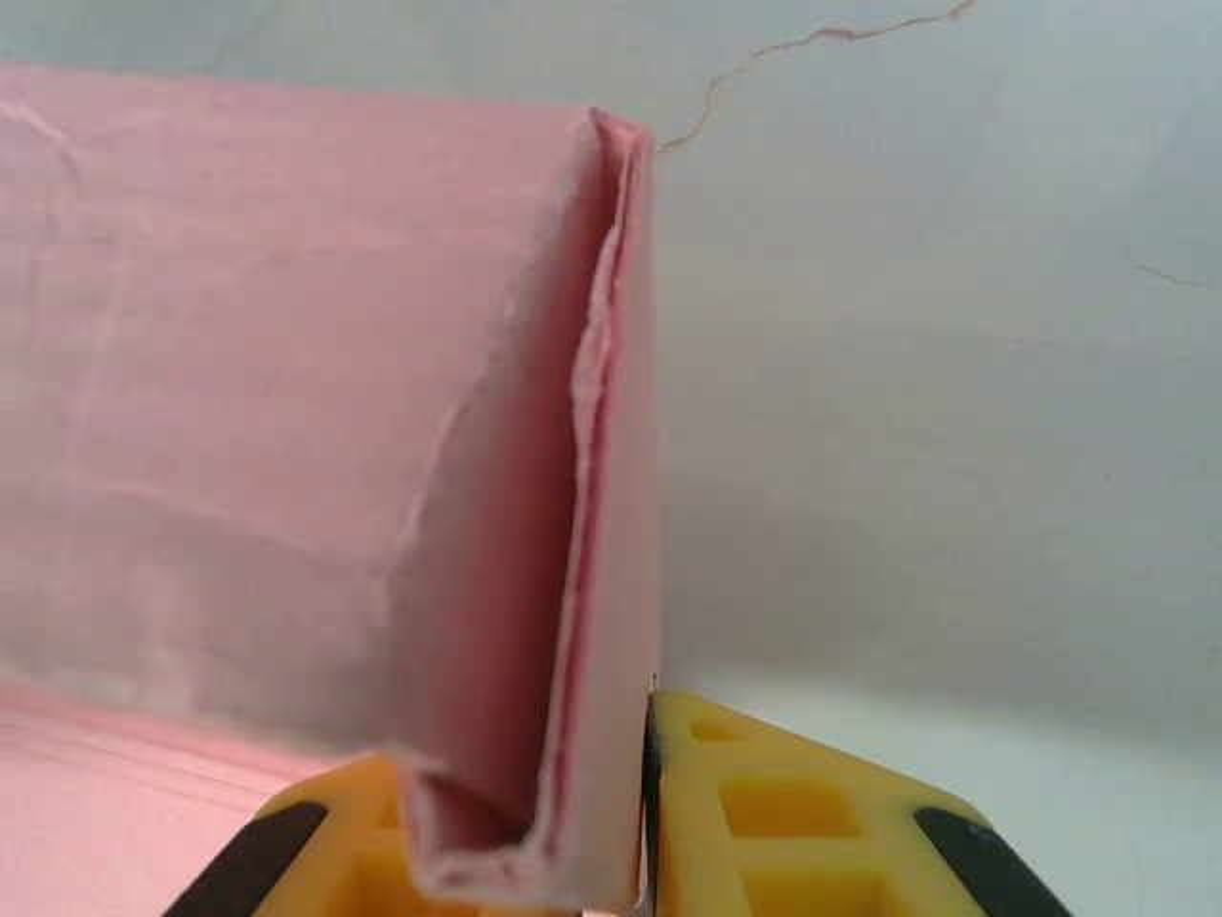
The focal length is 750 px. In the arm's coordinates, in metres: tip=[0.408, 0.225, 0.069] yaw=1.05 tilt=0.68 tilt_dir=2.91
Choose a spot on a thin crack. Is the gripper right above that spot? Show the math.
Thin crack: pixel (837, 33)
Going straight down, the gripper lands at: (677, 680)
Offset right in the image: about 0.035 m
Offset up in the image: about 0.133 m
Image right, in the arm's axes = (cos(yaw), sin(yaw)) = (cos(1.05), sin(1.05)) = (0.498, 0.867)
Image up, in the arm's axes = (-sin(yaw), cos(yaw)) = (-0.867, 0.498)
Move = offset right * image right + offset up * image up = 0.035 * (0.498, 0.867) + 0.133 * (-0.867, 0.498) = (-0.098, 0.097) m
Target = tip + move = (0.408, 0.225) + (-0.098, 0.097) = (0.310, 0.322) m
Length of the move = sqrt((-0.098)^2 + 0.097^2) = 0.138 m
Lined up (within 0.02 m)? 0.138 >= 0.02, so no
